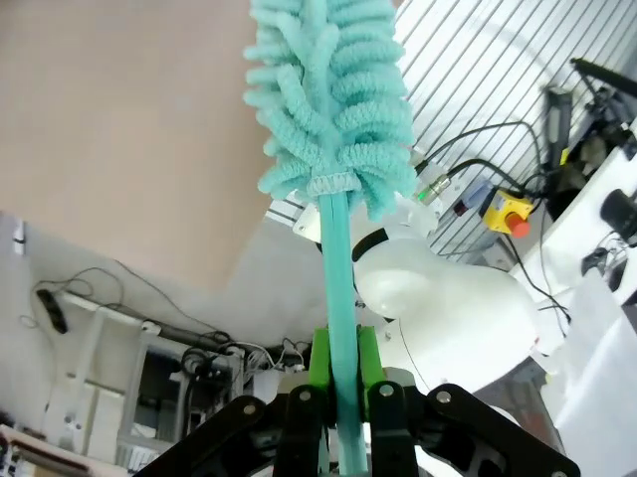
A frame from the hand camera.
[request] What's nearer the camera in this picture, the surface at (190,329) or the surface at (516,301)?
[reply] The surface at (516,301).
[request] What's nearer the camera in this picture, the surface at (77,318) or the surface at (377,256)?
[reply] The surface at (377,256).
[request] What's nearer the camera in this picture, the surface at (386,180) or the surface at (422,152)?
[reply] The surface at (386,180).
